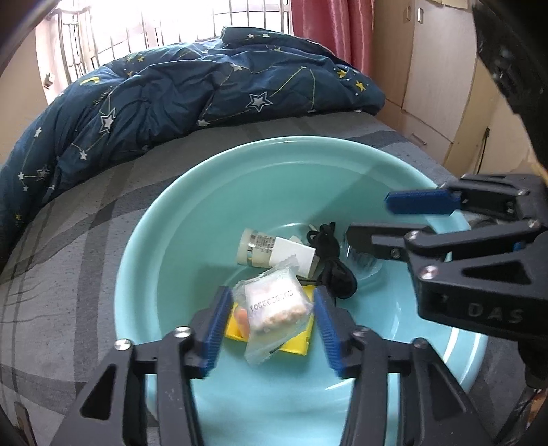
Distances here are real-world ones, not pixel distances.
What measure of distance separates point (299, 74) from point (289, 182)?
335 millimetres

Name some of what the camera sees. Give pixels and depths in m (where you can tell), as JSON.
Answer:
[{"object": "bed", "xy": [86, 220]}, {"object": "yellow box", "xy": [297, 343], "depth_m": 0.157}, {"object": "clear snack packet", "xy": [274, 309]}, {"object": "teal basin", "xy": [212, 178], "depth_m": 0.189}]

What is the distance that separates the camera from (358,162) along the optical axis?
0.192m

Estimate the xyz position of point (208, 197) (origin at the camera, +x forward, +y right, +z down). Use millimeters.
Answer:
(190, -58, -37)

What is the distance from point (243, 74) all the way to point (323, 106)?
8.11 inches

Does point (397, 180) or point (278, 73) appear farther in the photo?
point (278, 73)

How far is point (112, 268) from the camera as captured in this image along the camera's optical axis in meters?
0.219

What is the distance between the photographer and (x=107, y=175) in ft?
1.212

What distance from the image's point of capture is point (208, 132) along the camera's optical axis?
42.0 cm

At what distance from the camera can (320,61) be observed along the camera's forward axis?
37.6 cm

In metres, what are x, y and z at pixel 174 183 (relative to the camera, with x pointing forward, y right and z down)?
(0.168, -0.084, -0.047)

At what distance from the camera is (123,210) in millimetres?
281

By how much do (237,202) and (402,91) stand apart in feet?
3.792

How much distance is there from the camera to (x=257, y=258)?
7.83 inches

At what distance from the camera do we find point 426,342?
61 mm

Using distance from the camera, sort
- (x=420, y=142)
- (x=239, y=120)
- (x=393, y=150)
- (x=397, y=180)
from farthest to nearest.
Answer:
(x=420, y=142)
(x=239, y=120)
(x=393, y=150)
(x=397, y=180)

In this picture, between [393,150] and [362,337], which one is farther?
[393,150]

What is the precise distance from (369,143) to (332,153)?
0.236m
